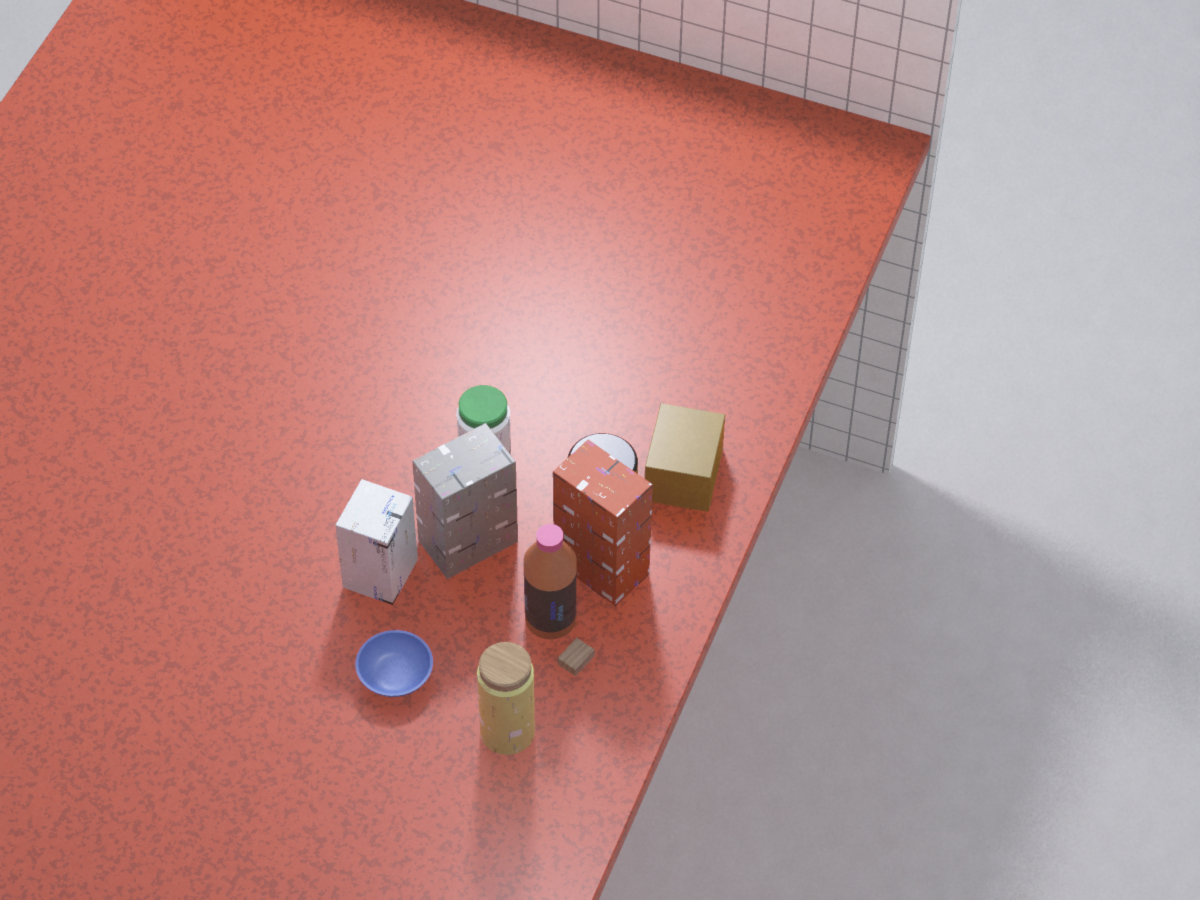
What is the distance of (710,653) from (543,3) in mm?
986

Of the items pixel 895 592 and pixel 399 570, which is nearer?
pixel 399 570

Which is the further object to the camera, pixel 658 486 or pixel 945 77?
pixel 945 77

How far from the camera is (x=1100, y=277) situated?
15.325 ft

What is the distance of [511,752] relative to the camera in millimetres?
3257

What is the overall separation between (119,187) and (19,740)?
829 mm

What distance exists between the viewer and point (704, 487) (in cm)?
342.8

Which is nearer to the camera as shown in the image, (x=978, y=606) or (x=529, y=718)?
(x=529, y=718)

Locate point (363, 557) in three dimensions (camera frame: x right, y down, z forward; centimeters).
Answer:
(-27.1, 12.3, 332.7)

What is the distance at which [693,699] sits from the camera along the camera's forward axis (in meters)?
4.197

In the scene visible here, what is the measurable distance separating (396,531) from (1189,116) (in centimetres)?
209.9

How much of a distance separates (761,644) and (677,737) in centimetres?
20.2

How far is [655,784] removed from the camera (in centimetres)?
411.4

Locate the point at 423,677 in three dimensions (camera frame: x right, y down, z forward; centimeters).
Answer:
(-20.1, 25.9, 331.2)

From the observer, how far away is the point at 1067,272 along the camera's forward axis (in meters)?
4.677

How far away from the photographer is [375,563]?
3327 mm

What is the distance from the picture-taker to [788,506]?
14.437 feet

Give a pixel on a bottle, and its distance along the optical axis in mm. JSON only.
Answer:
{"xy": [550, 584], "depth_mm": 3267}
